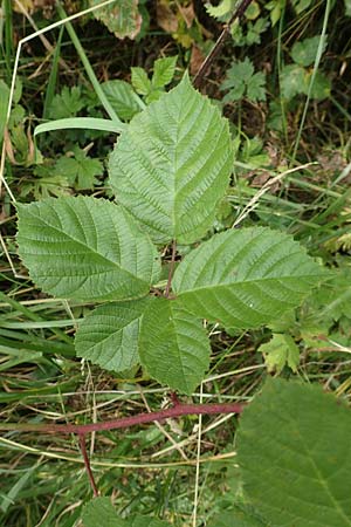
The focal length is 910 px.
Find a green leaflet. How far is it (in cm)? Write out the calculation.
Location: (173, 165)
Endpoints: (163, 243), (186, 75)
Apparent span = √((186 − 163)² + (243 − 75)²) = 170 px
Actual span ≈ 8.1 cm
Distance = focal length × actual span ÷ apparent span = 910 × 8.1 ÷ 170 = 43.4 cm
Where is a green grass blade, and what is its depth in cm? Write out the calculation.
Location: (80, 125)
Endpoints: (35, 127), (123, 124)
Apparent span = √((123 − 35)² + (127 − 124)²) = 88 px
Actual span ≈ 5.3 cm
Distance = focal length × actual span ÷ apparent span = 910 × 5.3 ÷ 88 = 54.8 cm
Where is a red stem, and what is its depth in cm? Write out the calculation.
Location: (88, 464)
Endpoints: (80, 433), (96, 497)
Apparent span = √((96 − 80)² + (497 − 433)²) = 66 px
Actual span ≈ 3.0 cm
Distance = focal length × actual span ÷ apparent span = 910 × 3.0 ÷ 66 = 41.4 cm
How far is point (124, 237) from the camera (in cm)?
43.0
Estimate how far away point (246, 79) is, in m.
0.659
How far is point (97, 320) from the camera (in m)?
0.432
